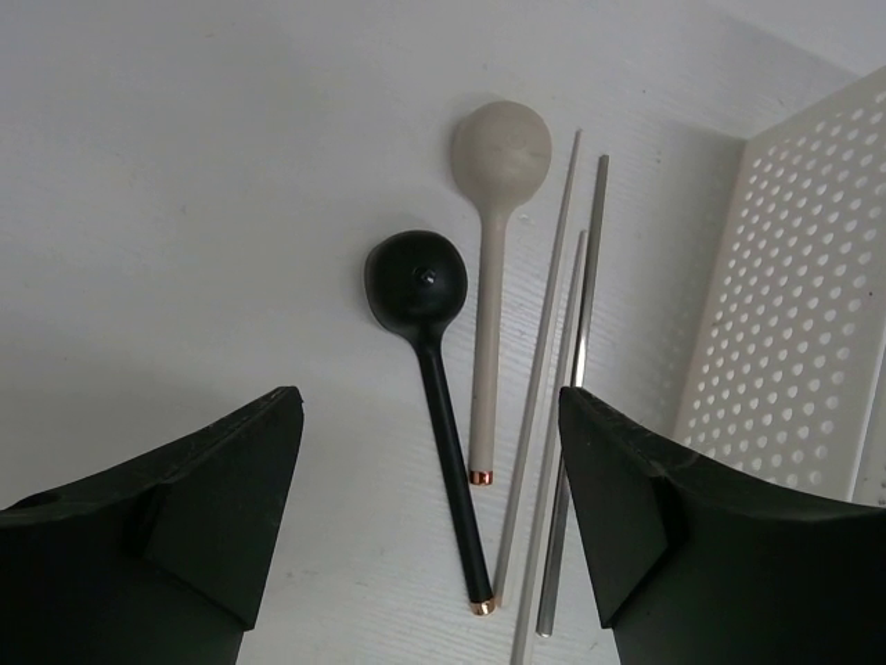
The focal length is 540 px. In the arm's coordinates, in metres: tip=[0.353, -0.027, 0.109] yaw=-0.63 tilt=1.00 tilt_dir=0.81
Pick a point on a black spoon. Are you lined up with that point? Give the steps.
Black spoon: pixel (417, 276)
Spot straight below the gripper: (390, 396)
Offset right in the picture: about 0.008 m
Offset up in the picture: about 0.049 m
Picture right, in the arm's axes = (cos(yaw), sin(yaw)) = (cos(-0.63), sin(-0.63)) = (0.808, -0.589)
Picture up, in the arm's axes = (-sin(yaw), cos(yaw)) = (0.589, 0.808)
Move = offset right * picture right + offset up * picture up = 0.008 * (0.808, -0.589) + 0.049 * (0.589, 0.808) = (0.035, 0.035) m
New position = tip + move = (0.353, -0.027) + (0.035, 0.035) = (0.388, 0.008) m
Length of the move = sqrt(0.035^2 + 0.035^2) = 0.049 m
Lined up (within 0.02 m)? 0.049 >= 0.02, so no
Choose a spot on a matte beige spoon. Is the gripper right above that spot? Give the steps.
Matte beige spoon: pixel (503, 142)
Spot straight below the gripper: (390, 396)
Offset right in the picture: about 0.046 m
Offset up in the picture: about 0.110 m
Picture right, in the arm's axes = (cos(yaw), sin(yaw)) = (cos(-0.63), sin(-0.63)) = (0.808, -0.589)
Picture up, in the arm's axes = (-sin(yaw), cos(yaw)) = (0.589, 0.808)
Move = offset right * picture right + offset up * picture up = 0.046 * (0.808, -0.589) + 0.110 * (0.589, 0.808) = (0.102, 0.062) m
New position = tip + move = (0.353, -0.027) + (0.102, 0.062) = (0.455, 0.035) m
Length of the move = sqrt(0.102^2 + 0.062^2) = 0.119 m
Lined up (within 0.02 m)? 0.119 >= 0.02, so no
